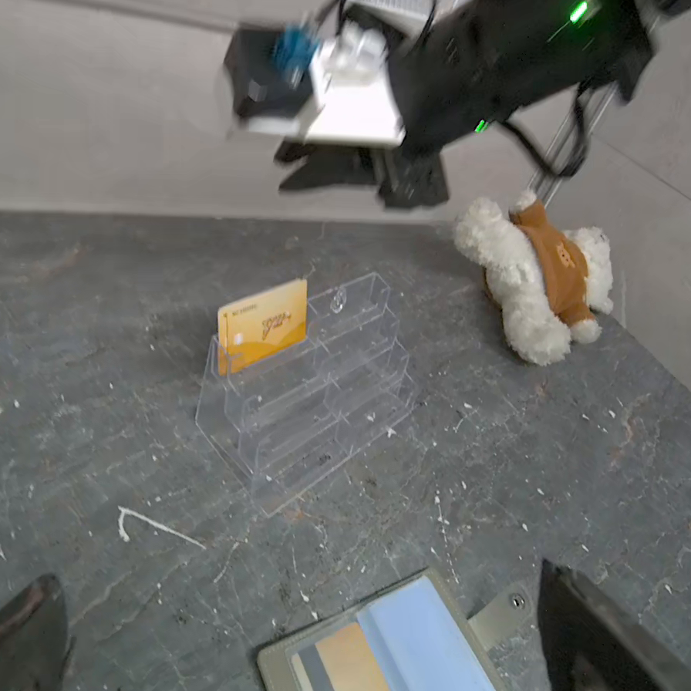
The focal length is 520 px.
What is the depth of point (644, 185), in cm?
82.4
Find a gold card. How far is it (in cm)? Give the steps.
Position in the image: (261, 323)
Edges: (251, 296), (272, 354)
Size in the image = sqrt((272 - 251)^2 + (354 - 296)^2) = 62 px
True size ≈ 5.0 cm
Depth = focal length * true size / size in the image = 520 * 5.0 / 62 = 41.9 cm
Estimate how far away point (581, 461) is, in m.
0.546
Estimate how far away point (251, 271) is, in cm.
62.7
